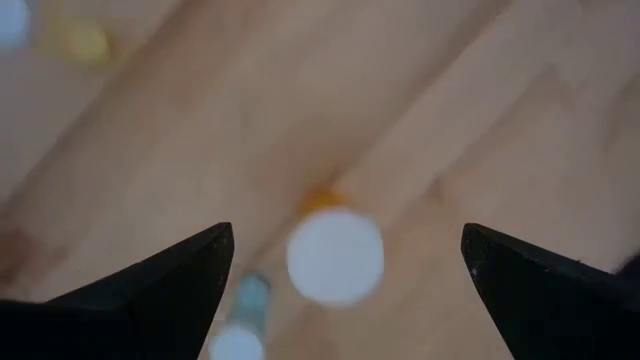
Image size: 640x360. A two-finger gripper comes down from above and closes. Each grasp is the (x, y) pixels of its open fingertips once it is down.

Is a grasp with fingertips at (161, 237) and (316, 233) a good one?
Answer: No

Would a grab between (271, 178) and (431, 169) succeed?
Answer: No

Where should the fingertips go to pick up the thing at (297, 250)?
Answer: [[269, 254], [387, 220]]

